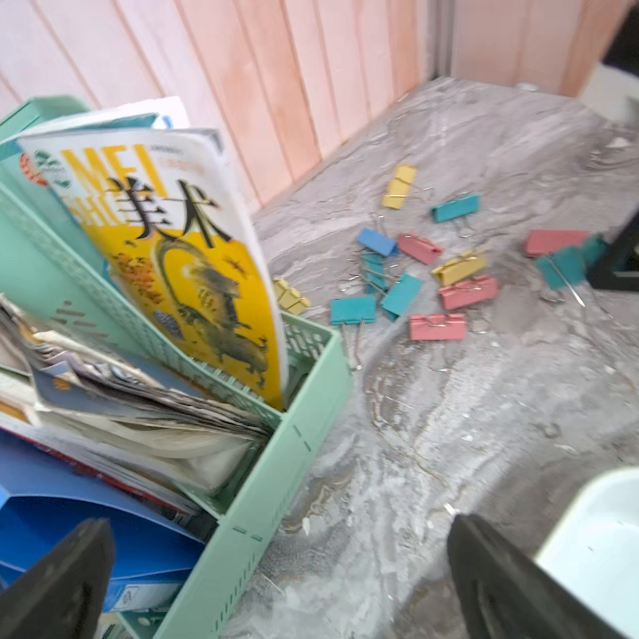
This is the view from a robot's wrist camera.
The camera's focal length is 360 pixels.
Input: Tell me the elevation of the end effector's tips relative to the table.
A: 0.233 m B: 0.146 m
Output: A
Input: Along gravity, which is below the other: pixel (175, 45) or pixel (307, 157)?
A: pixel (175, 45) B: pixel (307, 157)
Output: B
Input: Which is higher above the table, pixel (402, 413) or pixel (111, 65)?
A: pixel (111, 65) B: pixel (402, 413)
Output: A
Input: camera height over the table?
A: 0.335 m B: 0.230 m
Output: A
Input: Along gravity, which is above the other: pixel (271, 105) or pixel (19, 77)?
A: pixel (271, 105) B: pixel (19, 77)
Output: B
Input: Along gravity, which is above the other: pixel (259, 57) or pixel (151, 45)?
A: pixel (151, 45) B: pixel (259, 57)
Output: A
